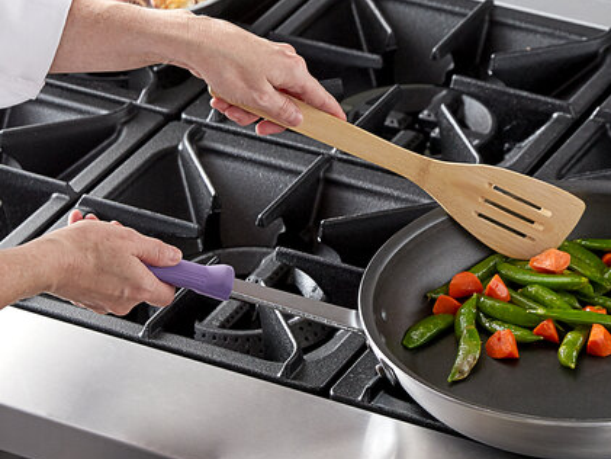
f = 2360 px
(1) Could you figure out which of the snap pea near (543,278) and the surface at (588,57) is farther away?
Solution: The surface at (588,57)
(2) Order the surface at (508,18) and the surface at (604,385) by distance to the camera: which is closest?
Solution: The surface at (604,385)
(3) Depth estimate for the surface at (266,446), please. (in m) Roughly is fine.
Solution: 1.8 meters
